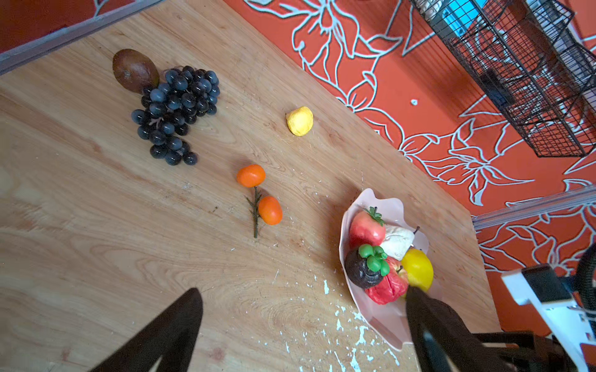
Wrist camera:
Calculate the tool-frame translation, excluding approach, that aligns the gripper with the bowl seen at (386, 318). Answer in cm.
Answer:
right by 14.2, down by 26.7
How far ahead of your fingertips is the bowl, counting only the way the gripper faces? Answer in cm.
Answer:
15.3
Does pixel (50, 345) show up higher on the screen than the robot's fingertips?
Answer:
no
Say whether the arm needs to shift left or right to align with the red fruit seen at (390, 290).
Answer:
right
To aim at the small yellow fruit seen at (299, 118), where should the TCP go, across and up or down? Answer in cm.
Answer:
left by 0.3, up by 0.2
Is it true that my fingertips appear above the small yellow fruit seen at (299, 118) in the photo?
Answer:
no
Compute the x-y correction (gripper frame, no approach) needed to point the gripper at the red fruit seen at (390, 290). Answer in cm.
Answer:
right by 14.3, down by 21.3
